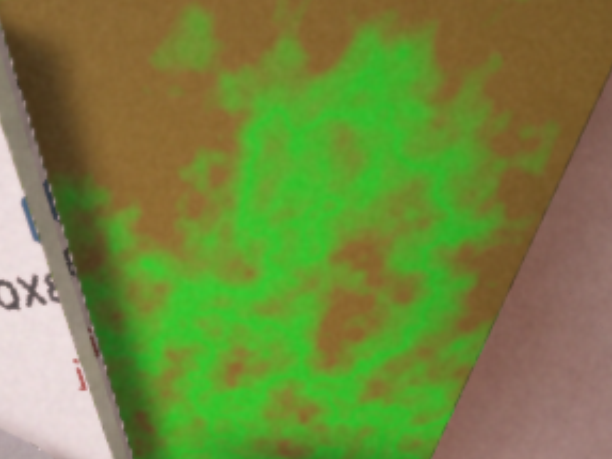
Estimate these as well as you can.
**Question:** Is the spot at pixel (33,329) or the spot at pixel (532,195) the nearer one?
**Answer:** The spot at pixel (33,329)

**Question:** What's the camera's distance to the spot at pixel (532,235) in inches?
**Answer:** 5.0 in

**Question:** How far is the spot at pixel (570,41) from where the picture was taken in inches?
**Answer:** 4.5 in

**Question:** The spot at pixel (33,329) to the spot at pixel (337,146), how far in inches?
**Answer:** 3.0 in

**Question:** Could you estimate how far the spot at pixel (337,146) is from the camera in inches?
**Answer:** 4.4 in

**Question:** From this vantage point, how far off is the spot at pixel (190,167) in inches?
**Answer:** 4.2 in

